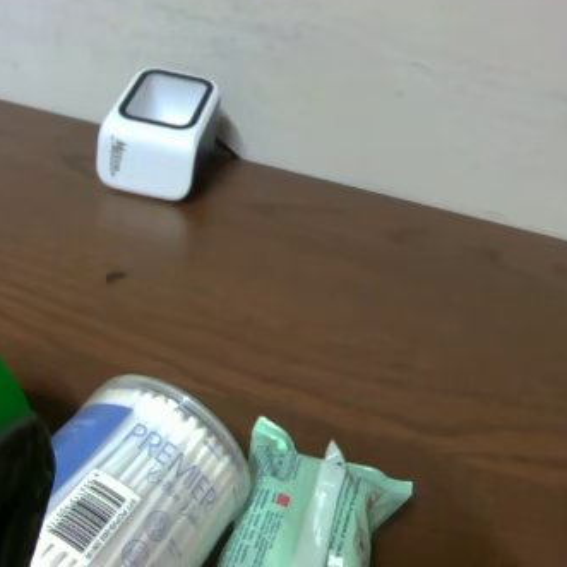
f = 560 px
From the camera's perspective, if the gripper moves sideways to knock the white cube scanner aside, is the gripper side closest to the white cube scanner its left or right? Return JSON.
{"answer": "left"}
To line the white cube scanner up horizontally with the mint wipes pack in the image, which way should it not slide, left or right? Return JSON.
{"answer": "left"}
Suppose a sound pulse were emitted from the camera. Which would it hit later, the white cube scanner or the mint wipes pack? Return JSON.
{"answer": "the white cube scanner"}
If the camera may only move in a straight line, which of the mint wipes pack or the white cube scanner is the shorter trip to bump? Return JSON.
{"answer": "the mint wipes pack"}
Using top-left origin pixel coordinates, which of the white cube scanner or the mint wipes pack has the maximum vertical coordinate? Return JSON.
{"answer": "the mint wipes pack"}
